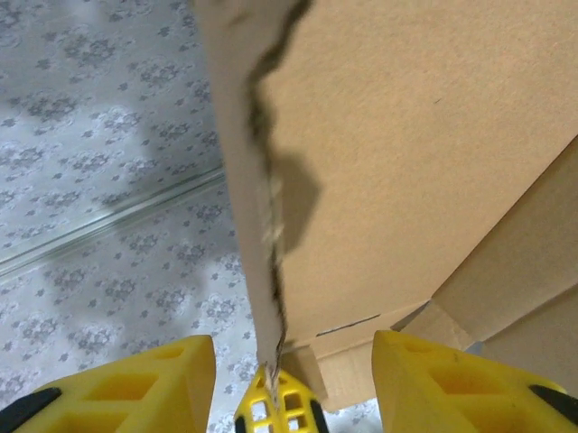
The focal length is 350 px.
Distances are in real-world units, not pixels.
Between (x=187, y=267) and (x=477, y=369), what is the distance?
59.9cm

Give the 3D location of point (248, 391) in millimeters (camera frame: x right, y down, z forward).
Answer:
(-25, 104, 208)

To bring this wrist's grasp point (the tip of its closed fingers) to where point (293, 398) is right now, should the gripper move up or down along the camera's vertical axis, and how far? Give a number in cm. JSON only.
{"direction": "down", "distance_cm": 7.5}

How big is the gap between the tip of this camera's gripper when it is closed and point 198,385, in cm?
2.6

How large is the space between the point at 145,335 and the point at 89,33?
0.438 m

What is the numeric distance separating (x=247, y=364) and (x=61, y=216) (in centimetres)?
39.1

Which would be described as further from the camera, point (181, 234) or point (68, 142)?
point (181, 234)

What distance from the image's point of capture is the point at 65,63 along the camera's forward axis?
1.219ft

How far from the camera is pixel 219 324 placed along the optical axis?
0.593 m

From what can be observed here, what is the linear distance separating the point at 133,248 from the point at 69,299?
126 millimetres

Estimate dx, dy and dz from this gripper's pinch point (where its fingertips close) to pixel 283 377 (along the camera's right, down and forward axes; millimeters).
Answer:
(-5, 63, 121)

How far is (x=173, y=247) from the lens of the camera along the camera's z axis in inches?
25.04

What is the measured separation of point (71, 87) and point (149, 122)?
11.9 centimetres

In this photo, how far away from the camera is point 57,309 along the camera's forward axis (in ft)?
1.868

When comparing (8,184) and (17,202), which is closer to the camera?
(8,184)

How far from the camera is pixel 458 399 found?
0.198 feet

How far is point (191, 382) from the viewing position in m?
0.076

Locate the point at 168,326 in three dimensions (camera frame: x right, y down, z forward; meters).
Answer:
(-0.202, 0.181, 0.582)

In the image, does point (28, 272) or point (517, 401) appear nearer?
point (517, 401)

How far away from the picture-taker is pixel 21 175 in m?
0.461

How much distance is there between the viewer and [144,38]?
396mm

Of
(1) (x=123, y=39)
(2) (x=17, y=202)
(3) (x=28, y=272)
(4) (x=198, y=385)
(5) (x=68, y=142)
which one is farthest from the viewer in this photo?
(3) (x=28, y=272)

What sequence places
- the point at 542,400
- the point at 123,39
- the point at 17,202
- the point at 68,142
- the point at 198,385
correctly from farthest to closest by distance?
the point at 17,202
the point at 68,142
the point at 123,39
the point at 198,385
the point at 542,400

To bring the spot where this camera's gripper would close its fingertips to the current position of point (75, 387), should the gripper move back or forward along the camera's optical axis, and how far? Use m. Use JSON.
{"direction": "back", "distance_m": 0.028}

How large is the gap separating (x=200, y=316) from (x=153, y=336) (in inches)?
3.13

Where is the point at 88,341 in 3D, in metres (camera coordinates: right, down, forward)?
(-0.320, 0.199, 0.556)

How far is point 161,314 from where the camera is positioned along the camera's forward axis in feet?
1.927
